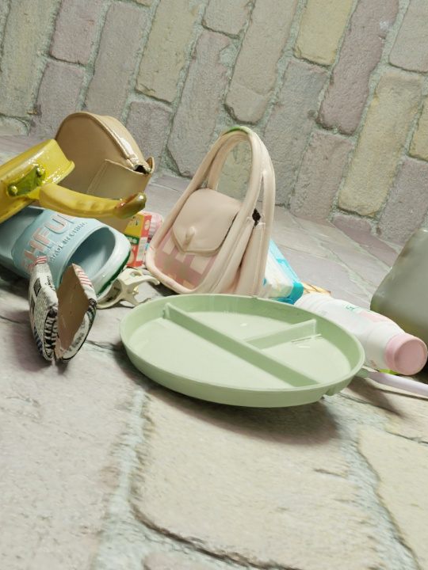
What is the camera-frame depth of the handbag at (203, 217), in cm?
95.7
